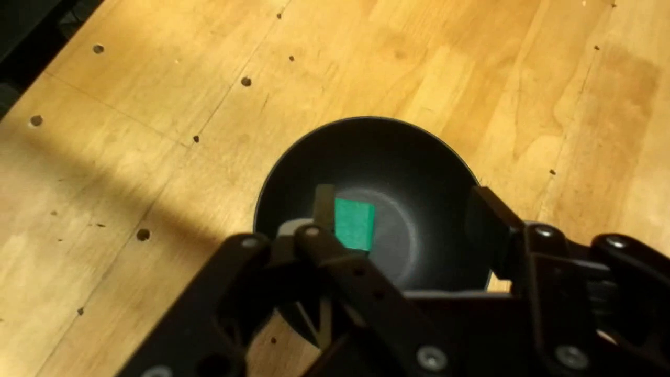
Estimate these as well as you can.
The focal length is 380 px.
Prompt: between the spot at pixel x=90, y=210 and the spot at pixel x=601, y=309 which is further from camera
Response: The spot at pixel x=90, y=210

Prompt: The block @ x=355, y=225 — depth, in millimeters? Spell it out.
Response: Two hundred ninety-seven millimetres

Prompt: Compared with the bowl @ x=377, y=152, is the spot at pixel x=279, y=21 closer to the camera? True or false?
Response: False

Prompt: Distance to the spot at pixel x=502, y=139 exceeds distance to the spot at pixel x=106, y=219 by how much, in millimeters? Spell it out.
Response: Sixty-three millimetres

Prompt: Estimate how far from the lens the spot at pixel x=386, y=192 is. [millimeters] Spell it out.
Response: Three hundred twenty millimetres

